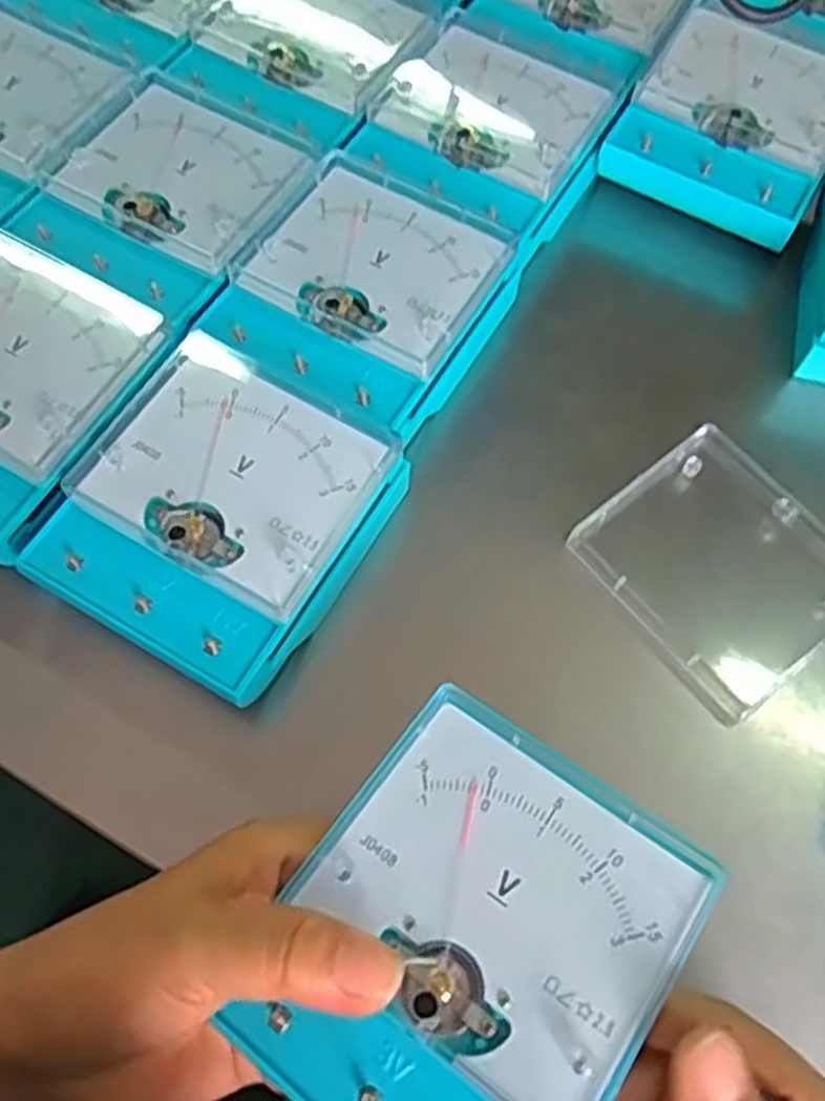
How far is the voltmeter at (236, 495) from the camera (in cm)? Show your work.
Edge pixels: (299, 387), (140, 649)
Real size ≈ 11.9 cm
Apparent size = √((299 − 140)² + (649 − 387)²) = 306 px
Focal length ≈ 840 px
Depth = focal length × real size ÷ apparent size = 840 × 11.9 ÷ 306 = 32.7 cm
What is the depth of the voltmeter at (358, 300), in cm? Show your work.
Edge pixels: (254, 241), (455, 352)
Real size ≈ 10.1 cm
Apparent size = √((455 − 254)² + (352 − 241)²) = 230 px
Depth = focal length × real size ÷ apparent size = 840 × 10.1 ÷ 230 = 36.9 cm
